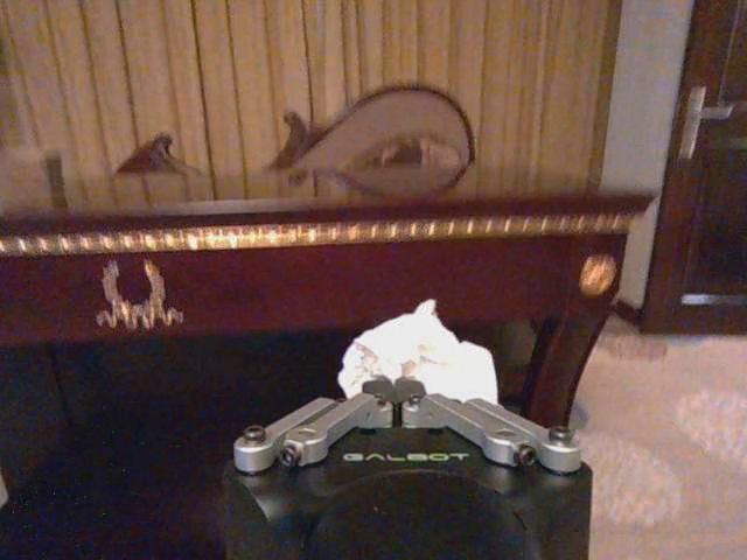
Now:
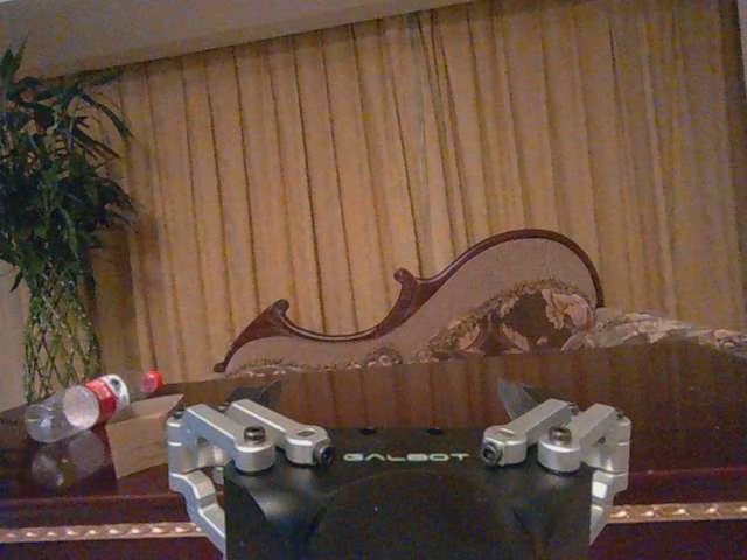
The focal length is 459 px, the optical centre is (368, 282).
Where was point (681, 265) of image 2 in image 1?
[546, 138]
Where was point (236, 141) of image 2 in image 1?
out of view
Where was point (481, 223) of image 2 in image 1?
[374, 73]
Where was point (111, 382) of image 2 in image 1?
out of view
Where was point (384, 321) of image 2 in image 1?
[273, 161]
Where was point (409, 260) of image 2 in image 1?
[300, 105]
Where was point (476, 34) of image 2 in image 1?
out of view
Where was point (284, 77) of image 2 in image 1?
out of view
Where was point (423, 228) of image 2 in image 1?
[317, 73]
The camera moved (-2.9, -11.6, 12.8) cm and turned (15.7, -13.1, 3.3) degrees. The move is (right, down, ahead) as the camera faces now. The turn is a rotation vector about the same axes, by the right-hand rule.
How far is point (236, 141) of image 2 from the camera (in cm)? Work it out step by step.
In image 1: out of view, so can't triangulate
Estimated depth ≈ 259.4 cm
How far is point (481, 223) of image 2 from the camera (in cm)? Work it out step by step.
In image 1: (374, 73)
Lens distortion: small
Corrected for the turn = (374, 73) rotated by (-15.7, 13.1, -3.3) degrees = (469, 205)
Shift in y = 205 − 223 = -18 px
Pixels from centre = 205 − 282 = -77 px
Depth = (focal length × move down − pixels from centre × move ahead) ÷ shift = (459 × (-11.6) − (-77) × 12.8) ÷ (-18) = (-5324.4 − (-985.6)) ÷ (-18) = -4338.8 ÷ (-18) = 241.0 cm
